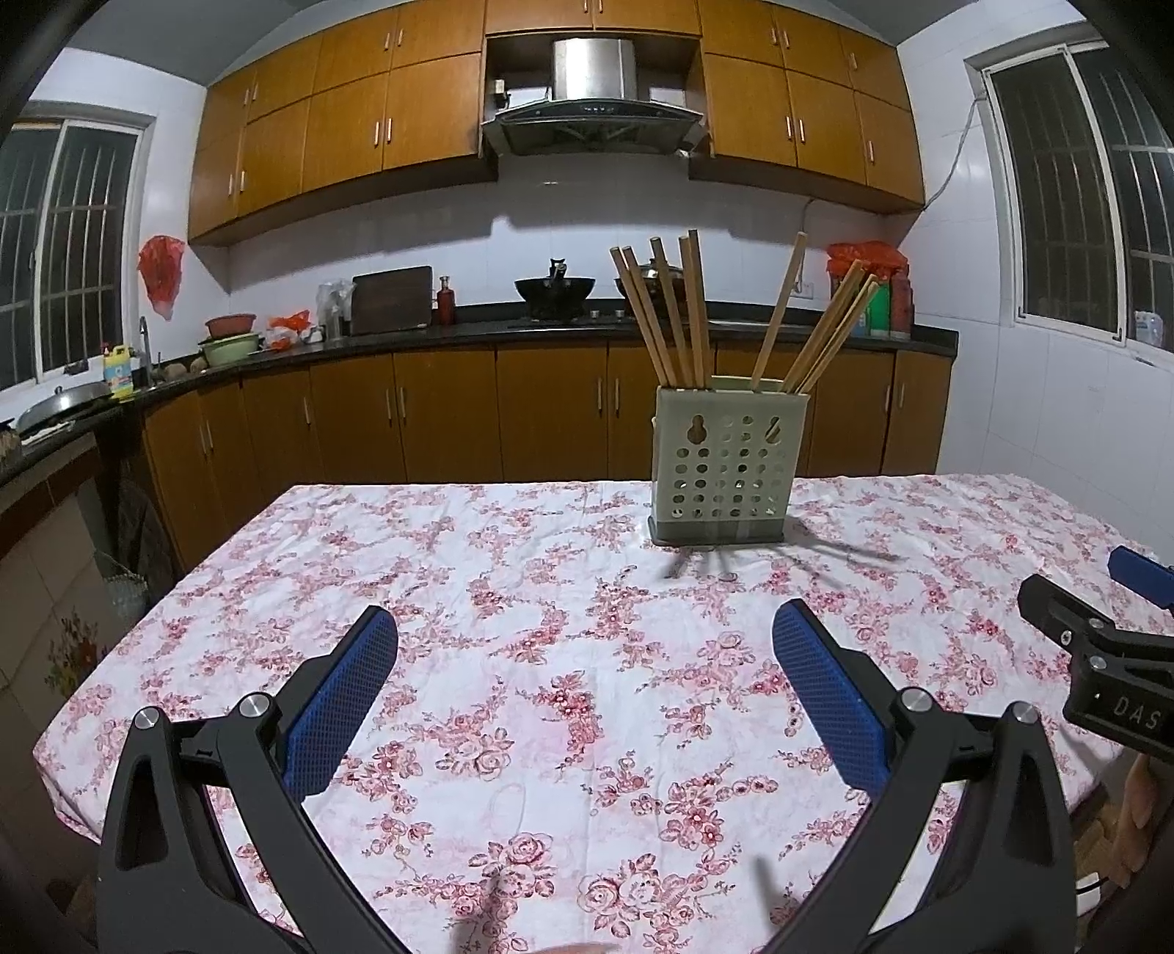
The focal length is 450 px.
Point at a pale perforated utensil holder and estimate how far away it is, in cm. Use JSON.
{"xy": [727, 445], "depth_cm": 37.1}
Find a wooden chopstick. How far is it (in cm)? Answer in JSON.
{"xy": [687, 372], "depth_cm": 34.3}
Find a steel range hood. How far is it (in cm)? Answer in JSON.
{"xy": [593, 111], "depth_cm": 128.6}
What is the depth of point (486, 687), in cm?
24.7
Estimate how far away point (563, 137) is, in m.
1.522
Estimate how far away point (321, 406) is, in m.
1.530
